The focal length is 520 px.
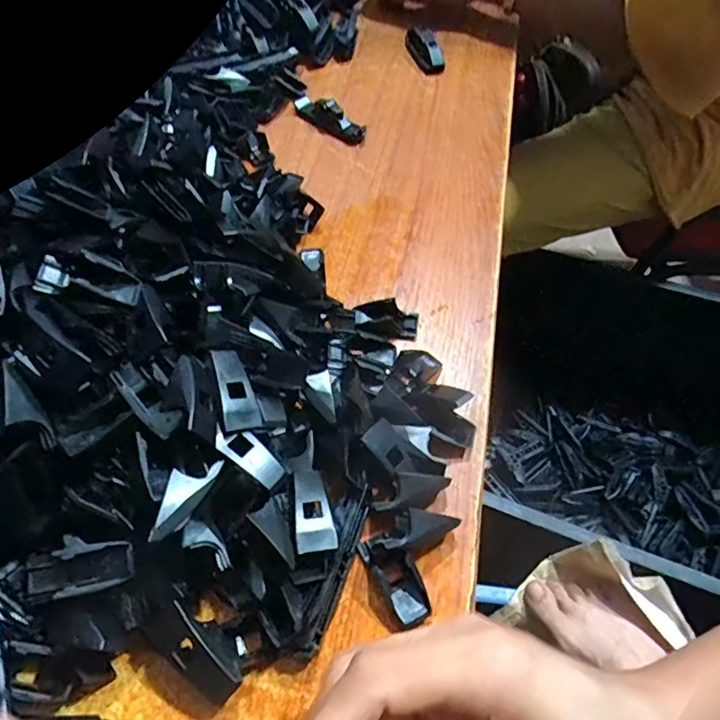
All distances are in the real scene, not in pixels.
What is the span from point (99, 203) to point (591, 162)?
0.55 m

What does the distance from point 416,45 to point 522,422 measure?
0.56 meters

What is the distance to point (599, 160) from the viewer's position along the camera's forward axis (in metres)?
0.60

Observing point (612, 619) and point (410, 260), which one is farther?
point (612, 619)

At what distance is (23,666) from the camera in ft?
0.73

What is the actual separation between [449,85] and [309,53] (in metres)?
0.14

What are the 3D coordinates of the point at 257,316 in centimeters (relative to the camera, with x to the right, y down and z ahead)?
(-5.6, -2.4, 28.6)

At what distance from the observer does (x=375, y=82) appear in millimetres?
505

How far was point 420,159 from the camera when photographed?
427mm

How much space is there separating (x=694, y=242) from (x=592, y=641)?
1.819 feet

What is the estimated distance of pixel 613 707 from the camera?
0.532ft

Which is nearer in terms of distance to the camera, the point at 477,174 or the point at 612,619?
the point at 477,174

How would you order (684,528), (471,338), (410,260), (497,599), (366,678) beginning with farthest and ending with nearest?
(684,528) → (497,599) → (410,260) → (471,338) → (366,678)

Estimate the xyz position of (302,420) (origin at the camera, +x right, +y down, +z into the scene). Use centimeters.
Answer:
(-2.9, 3.1, 26.8)

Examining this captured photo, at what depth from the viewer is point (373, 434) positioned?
0.25 meters

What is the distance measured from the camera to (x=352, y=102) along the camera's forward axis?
0.48 metres

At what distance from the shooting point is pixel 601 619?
473mm

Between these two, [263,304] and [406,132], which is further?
[406,132]

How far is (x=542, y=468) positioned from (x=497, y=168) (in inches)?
20.24

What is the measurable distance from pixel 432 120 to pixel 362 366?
0.912 ft

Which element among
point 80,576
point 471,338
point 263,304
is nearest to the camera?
point 80,576

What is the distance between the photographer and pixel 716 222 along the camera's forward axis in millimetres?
702

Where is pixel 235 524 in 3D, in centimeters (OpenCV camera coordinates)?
(-5.3, 7.0, 22.3)
